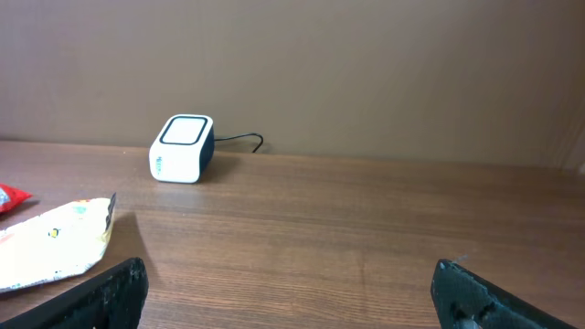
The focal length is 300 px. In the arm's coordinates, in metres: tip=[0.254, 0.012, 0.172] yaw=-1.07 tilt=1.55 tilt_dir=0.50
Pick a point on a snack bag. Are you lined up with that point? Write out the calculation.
Snack bag: at (53, 246)
Going straight down, the gripper lands: below the image
Error right in the image ≈ -0.245 m
Error up in the image ≈ 0.171 m
Image right, in the arm's axes = (cos(yaw), sin(yaw)) = (cos(-1.07), sin(-1.07)) = (0.480, -0.877)
Image up, in the arm's axes = (-sin(yaw), cos(yaw)) = (0.877, 0.480)
Move = error right * image right + error up * image up = -0.245 * (0.480, -0.877) + 0.171 * (0.877, 0.480) = (0.032, 0.297) m
New position = tip + move = (0.254, 0.012) + (0.032, 0.297) = (0.286, 0.309) m
Distance to move = sqrt(0.032^2 + 0.297^2) = 0.299 m
Lined up (within 0.02 m)? 0.299 >= 0.02, so no
